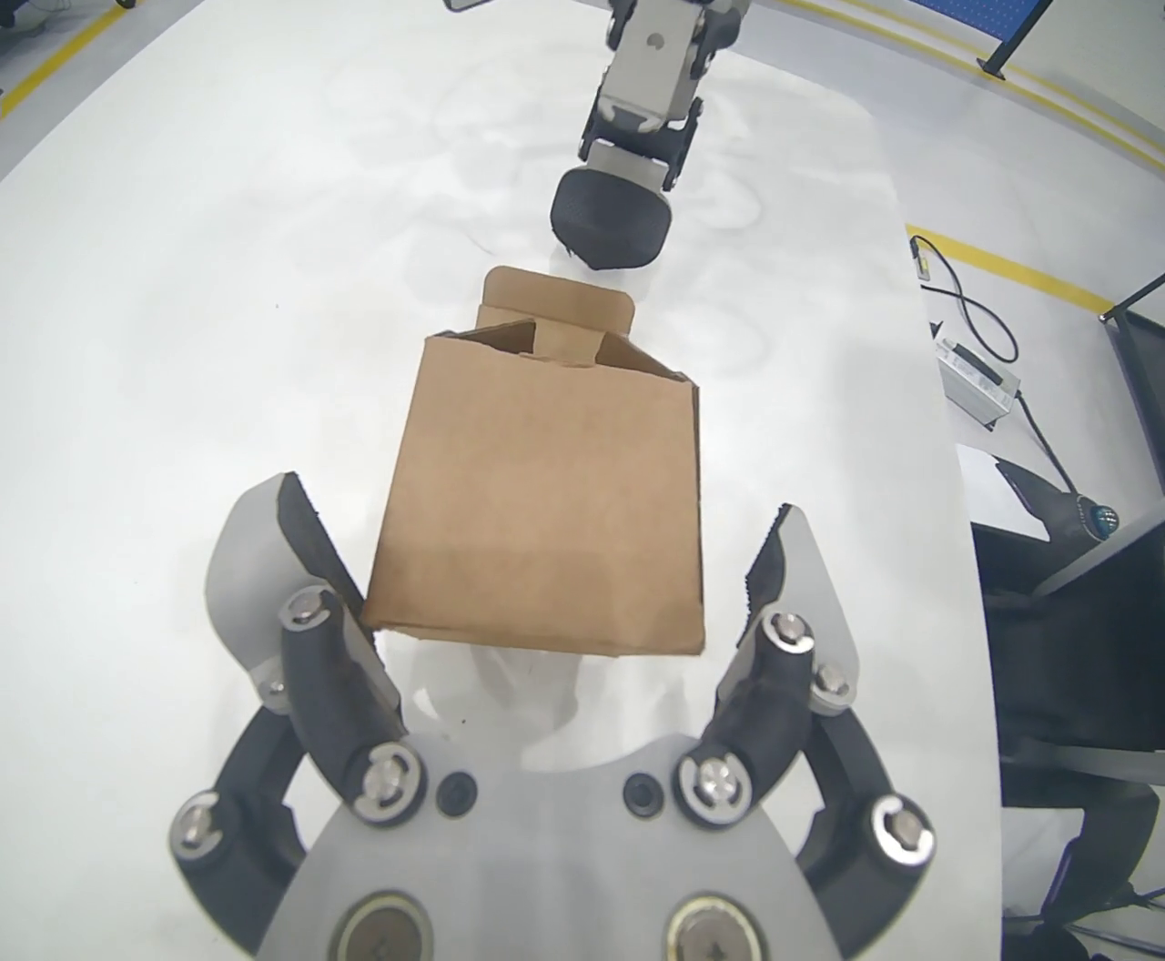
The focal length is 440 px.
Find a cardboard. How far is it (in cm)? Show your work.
Location: (543, 509)
Edge pixels: (400, 445), (698, 477)
Apparent size = sqrt((698 - 400)**2 + (477 - 445)**2) = 300 px
True size ~ 7.9 cm
Distance from the camera = focal length * true size / apparent size = 440 * 7.9 / 300 = 11.6 cm
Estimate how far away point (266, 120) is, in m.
0.259
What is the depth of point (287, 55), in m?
0.287
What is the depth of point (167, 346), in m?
0.196
